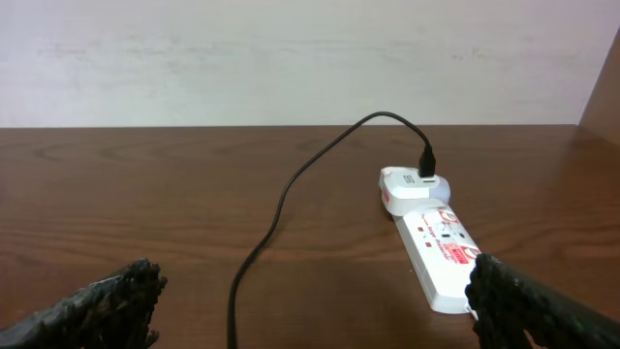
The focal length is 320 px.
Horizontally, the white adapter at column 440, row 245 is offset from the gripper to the right.
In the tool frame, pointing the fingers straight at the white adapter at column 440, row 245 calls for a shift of 12.8 cm right and 11.9 cm down.
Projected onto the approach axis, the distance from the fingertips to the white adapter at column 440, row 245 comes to 17.6 cm.
